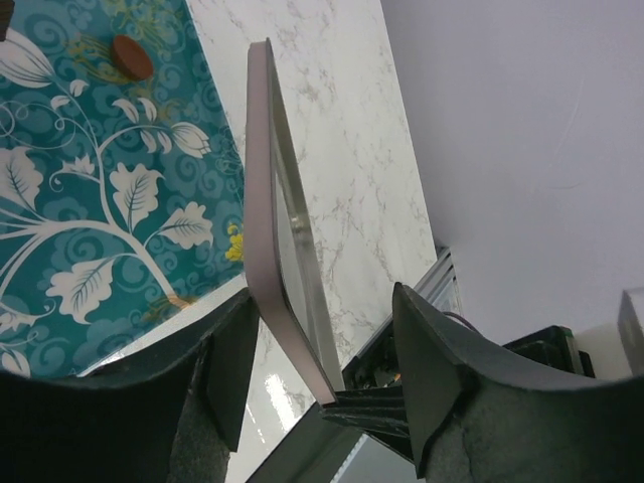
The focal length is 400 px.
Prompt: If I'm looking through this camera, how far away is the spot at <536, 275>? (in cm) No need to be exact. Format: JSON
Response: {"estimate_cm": 77}

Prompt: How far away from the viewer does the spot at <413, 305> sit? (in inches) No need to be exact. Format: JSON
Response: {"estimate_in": 5}

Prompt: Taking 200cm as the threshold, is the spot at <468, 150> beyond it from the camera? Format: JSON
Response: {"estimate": false}

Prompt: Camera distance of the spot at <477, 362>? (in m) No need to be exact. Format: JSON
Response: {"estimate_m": 0.08}

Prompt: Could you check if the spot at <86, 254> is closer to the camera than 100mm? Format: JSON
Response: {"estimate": false}

